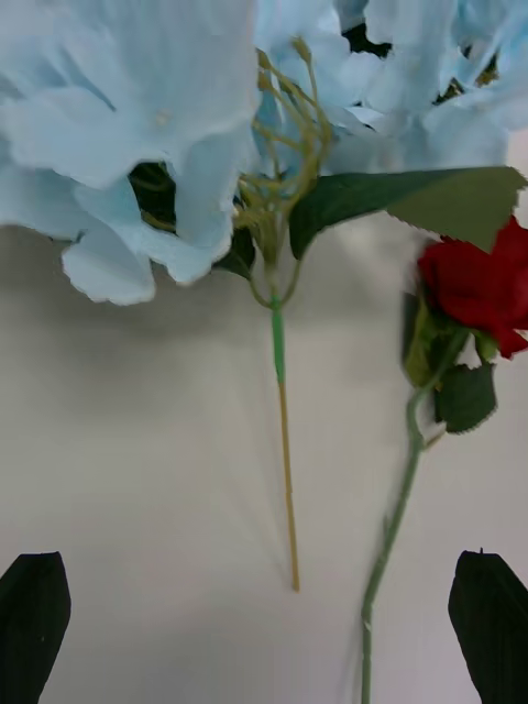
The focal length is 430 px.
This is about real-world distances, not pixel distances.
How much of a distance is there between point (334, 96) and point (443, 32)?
0.05 meters

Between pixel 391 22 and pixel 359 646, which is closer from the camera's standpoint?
pixel 391 22

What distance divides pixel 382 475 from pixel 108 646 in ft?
0.57

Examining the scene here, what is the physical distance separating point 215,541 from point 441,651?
0.755 ft

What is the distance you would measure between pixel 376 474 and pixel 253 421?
0.328 feet

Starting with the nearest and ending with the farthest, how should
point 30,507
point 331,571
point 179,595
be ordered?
point 30,507 < point 179,595 < point 331,571

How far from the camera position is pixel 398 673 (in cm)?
29.1

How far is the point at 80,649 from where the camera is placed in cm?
17.7

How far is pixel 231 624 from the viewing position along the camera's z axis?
0.22 meters

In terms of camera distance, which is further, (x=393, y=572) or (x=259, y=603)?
(x=393, y=572)

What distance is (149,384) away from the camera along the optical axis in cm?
18.7

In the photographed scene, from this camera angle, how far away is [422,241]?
280 millimetres

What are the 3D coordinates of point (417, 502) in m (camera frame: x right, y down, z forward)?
(0.106, 0.102, 0.291)

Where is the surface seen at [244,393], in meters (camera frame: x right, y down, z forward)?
(-0.008, 0.020, 0.213)

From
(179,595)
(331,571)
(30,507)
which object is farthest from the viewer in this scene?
(331,571)

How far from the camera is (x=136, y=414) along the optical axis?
0.607ft

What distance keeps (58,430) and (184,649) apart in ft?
0.41

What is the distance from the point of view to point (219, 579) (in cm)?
21.1

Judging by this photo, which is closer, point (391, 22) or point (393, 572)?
point (391, 22)

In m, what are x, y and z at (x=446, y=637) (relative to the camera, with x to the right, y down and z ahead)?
(0.138, 0.214, 0.319)

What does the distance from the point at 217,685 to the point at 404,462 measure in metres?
0.16

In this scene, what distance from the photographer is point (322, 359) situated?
23.9 cm

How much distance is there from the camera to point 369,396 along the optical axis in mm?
261
